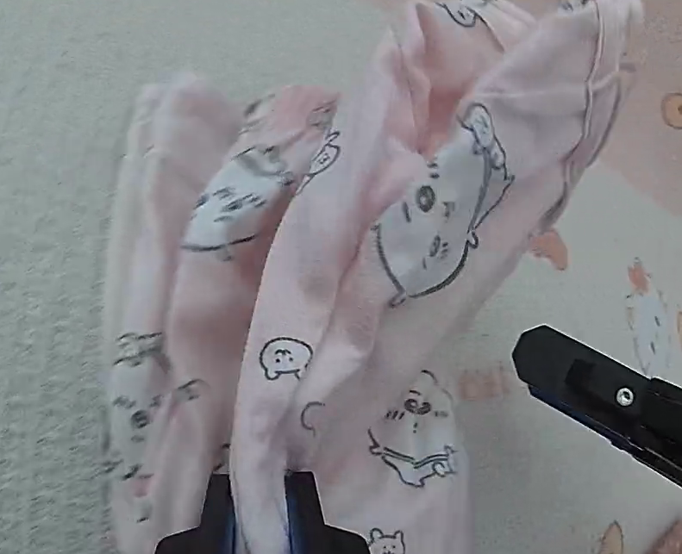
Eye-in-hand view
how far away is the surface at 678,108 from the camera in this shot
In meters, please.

I'd say 0.57 meters.

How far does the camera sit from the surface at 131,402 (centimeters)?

Depth: 13 centimeters.

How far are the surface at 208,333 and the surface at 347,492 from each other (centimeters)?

It comes to 5 centimeters.

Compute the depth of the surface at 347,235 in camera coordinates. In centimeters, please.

12 centimeters, roughly.

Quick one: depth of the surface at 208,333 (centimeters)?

I'd estimate 13 centimeters.

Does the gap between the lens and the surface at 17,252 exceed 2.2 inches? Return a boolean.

True

